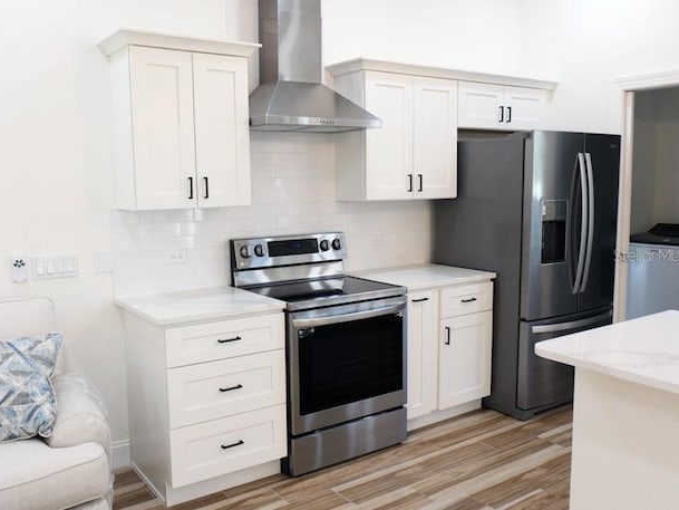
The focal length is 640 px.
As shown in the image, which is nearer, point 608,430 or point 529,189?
point 608,430

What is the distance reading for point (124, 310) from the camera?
3352mm

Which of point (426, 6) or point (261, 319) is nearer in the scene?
point (261, 319)

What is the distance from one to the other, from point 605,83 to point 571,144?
0.80 m

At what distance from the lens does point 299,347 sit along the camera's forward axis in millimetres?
3250

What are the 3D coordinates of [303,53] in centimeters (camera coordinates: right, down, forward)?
(-21, -116, 367)

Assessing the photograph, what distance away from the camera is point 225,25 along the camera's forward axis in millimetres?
3576

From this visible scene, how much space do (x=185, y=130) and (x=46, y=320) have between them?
113 centimetres

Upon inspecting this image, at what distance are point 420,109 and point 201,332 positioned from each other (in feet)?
6.67

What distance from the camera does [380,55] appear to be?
167 inches

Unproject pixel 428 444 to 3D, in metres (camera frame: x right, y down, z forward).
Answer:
(0.53, 1.12, 3.76)

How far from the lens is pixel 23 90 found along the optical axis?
9.99 ft

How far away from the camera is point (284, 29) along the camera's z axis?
360cm

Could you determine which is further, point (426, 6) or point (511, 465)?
point (426, 6)

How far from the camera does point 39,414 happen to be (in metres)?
2.47

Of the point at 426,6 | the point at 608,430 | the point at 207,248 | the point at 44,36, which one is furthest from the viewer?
the point at 426,6

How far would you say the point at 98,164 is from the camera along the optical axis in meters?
3.27

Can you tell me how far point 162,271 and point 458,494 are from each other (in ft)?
6.36

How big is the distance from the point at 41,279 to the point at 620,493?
2.72 meters

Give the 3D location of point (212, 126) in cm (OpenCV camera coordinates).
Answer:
(-65, -65, 324)

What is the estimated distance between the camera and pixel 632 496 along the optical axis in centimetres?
215

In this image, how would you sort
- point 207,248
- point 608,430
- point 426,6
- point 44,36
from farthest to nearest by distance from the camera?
point 426,6, point 207,248, point 44,36, point 608,430

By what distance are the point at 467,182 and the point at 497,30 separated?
1407 millimetres
